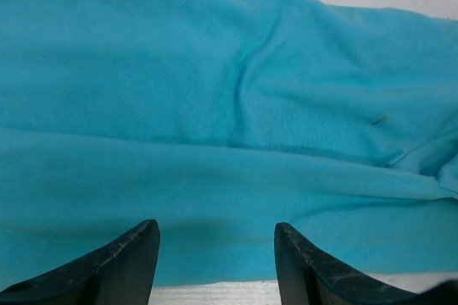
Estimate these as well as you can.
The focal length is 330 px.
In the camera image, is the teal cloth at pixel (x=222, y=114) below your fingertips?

No.

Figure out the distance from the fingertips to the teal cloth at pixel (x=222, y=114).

Looks like 8.7 cm.

